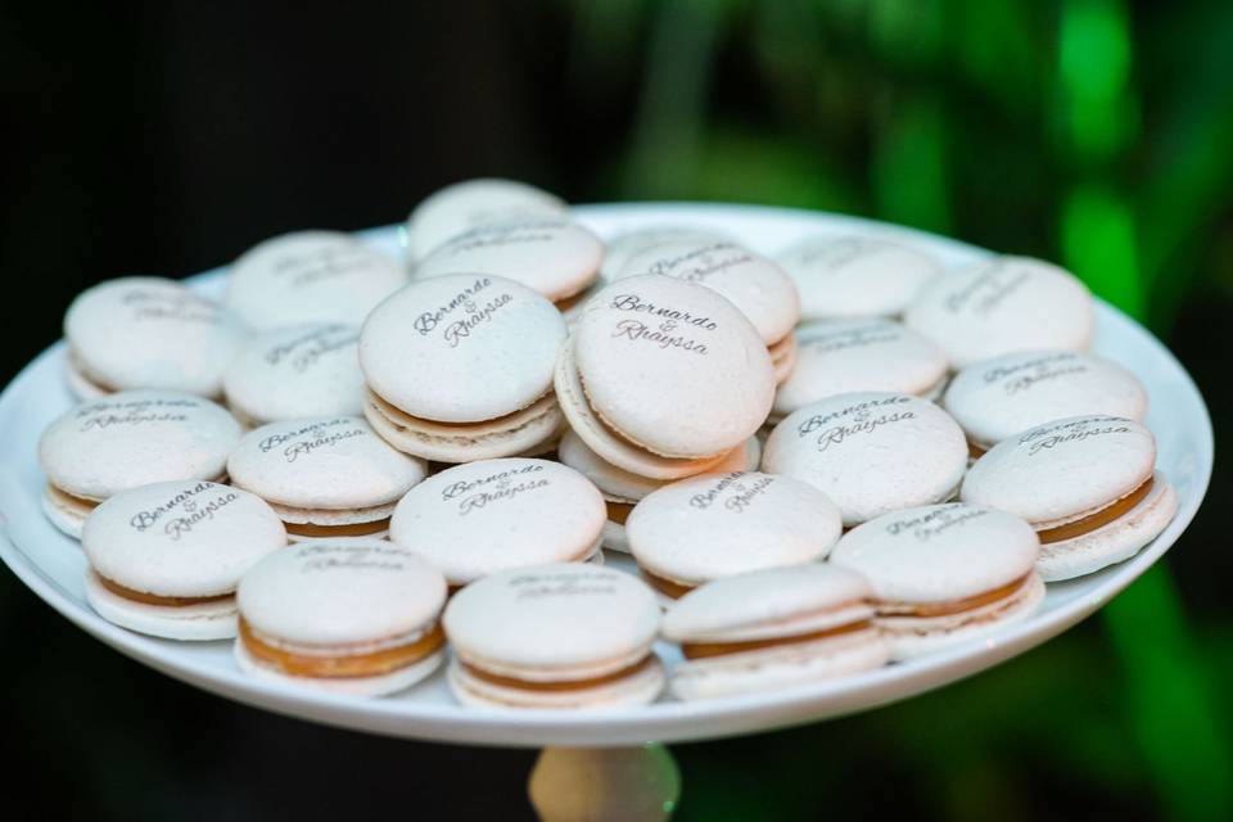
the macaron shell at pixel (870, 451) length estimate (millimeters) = 47
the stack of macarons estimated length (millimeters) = 253
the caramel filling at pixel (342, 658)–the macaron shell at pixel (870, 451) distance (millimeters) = 135
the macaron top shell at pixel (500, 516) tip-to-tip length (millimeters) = 47
